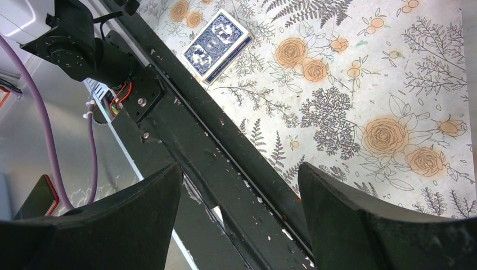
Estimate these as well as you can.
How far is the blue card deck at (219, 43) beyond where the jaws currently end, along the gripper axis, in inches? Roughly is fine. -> It's 9 inches.
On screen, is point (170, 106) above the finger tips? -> Yes.
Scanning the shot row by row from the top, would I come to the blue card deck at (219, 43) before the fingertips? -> Yes.
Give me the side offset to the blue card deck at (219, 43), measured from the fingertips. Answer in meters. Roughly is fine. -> That's 0.03 meters to the left.
